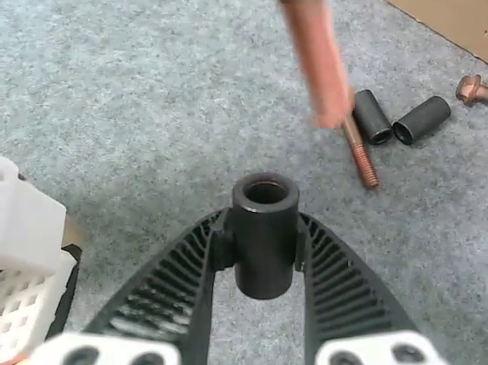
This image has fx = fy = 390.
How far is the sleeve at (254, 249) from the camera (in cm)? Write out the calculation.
Real size ≈ 4.1 cm
Edge pixels: (251, 297), (260, 172)
Apparent size = sqrt((260 - 251)^2 + (297 - 172)^2) = 125 px
Distance = focal length * real size / apparent size = 390 * 4.1 / 125 = 12.8 cm
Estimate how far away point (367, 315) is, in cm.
8.7
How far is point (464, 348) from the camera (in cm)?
20.4
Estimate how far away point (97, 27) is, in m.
0.322
